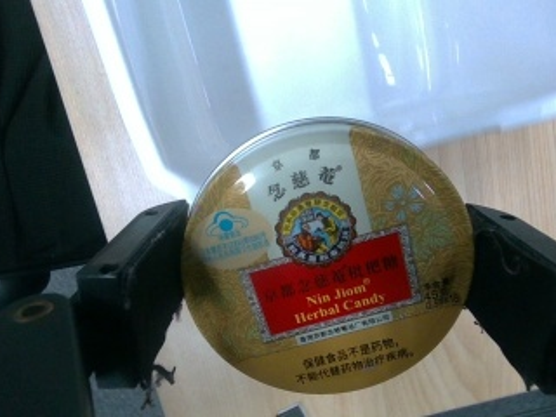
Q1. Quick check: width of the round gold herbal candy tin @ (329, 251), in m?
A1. 0.066 m.

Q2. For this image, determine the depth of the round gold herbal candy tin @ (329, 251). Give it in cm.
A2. 8.4 cm.

